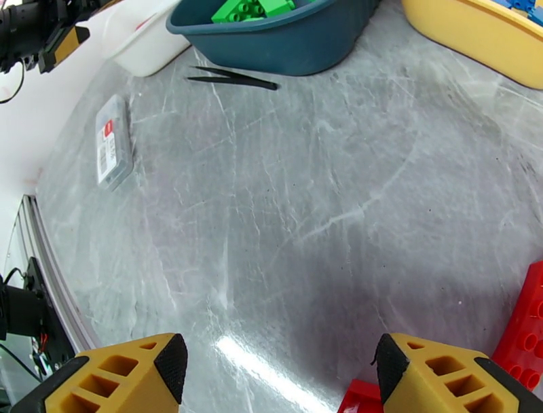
**Now determine: the point at (418,317) or the point at (179,111), which is farther from the camera?**
point at (179,111)

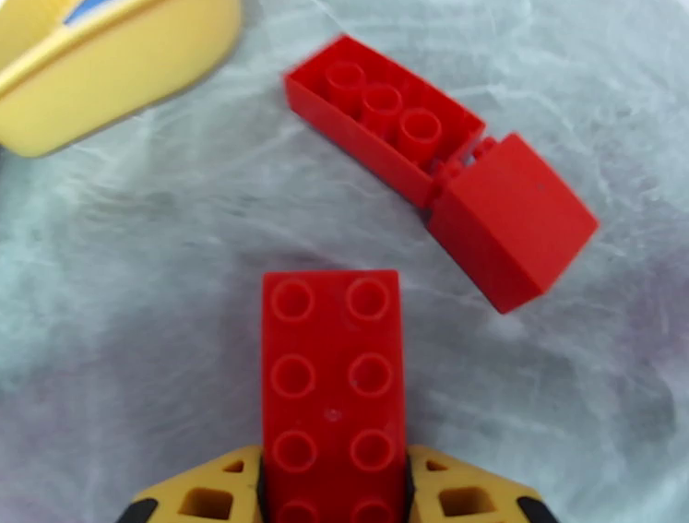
**Now determine: the point at (274,2) or the point at (87,256), which is farther from the camera?**
point at (274,2)

